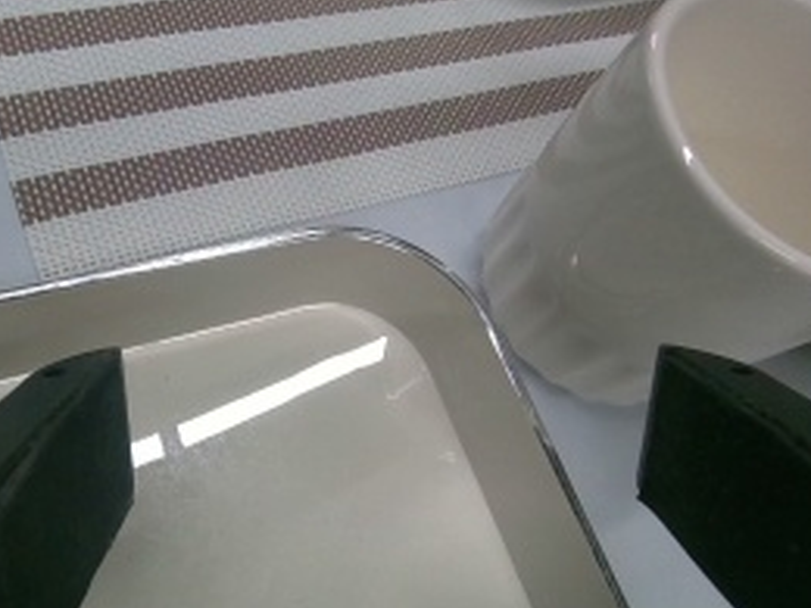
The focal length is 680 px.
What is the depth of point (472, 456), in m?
0.141
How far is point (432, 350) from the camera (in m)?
0.145
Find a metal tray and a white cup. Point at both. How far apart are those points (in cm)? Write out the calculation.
Metal tray: at (357, 569), depth ≈ 13.1 cm
White cup: at (722, 123), depth ≈ 14.2 cm
Gap in the image plane ≈ 11.9 cm
Depth gap = 14.2 − 13.1 = 1.1 cm
Straight-line distance = √(gap in the image plane² + depth gap²) = √(11.9² + 1.1²) = 12.0 cm
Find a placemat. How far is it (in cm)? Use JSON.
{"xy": [232, 101], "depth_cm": 16.8}
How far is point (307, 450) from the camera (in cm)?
13.7
